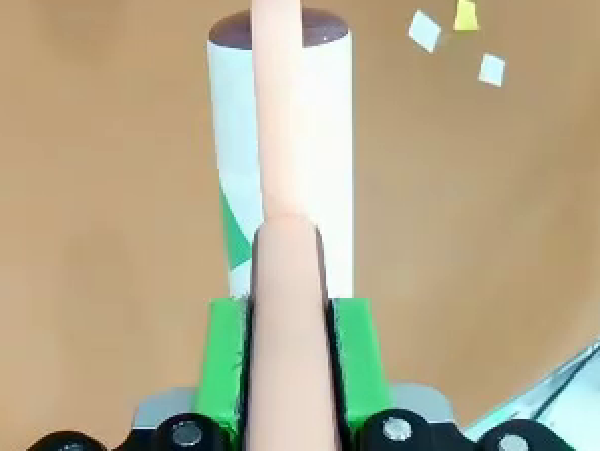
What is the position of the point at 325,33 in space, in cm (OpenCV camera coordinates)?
(0.6, -4.7, 17.5)

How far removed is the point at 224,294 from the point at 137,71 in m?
0.155

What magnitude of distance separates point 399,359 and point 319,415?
0.490 meters

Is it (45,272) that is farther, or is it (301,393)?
(45,272)

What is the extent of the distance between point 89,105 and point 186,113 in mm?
59

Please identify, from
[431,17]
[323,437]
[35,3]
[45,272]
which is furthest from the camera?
[431,17]

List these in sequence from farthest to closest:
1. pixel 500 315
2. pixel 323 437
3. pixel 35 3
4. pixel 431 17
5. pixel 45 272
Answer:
pixel 500 315 → pixel 431 17 → pixel 45 272 → pixel 35 3 → pixel 323 437

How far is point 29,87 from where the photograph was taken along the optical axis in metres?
0.347

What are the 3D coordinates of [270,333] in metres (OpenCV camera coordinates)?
(-0.005, 0.019, 0.127)

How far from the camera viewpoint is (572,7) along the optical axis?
2.013ft

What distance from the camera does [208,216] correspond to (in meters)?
0.437

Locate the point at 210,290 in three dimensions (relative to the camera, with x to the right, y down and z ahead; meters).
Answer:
(-0.056, 0.041, 0.453)

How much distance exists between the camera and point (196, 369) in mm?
464

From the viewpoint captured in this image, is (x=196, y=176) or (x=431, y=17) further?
(x=431, y=17)

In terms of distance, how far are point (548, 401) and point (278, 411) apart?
947 mm

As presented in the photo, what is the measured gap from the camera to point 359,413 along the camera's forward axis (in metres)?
0.108

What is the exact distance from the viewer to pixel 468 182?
1.899 feet

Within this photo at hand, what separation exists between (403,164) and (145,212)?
205 millimetres

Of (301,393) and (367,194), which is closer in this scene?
(301,393)

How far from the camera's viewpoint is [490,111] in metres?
0.574

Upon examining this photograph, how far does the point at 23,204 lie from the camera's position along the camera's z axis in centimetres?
36.3

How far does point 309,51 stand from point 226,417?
0.292 ft

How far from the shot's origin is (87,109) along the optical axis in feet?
1.216
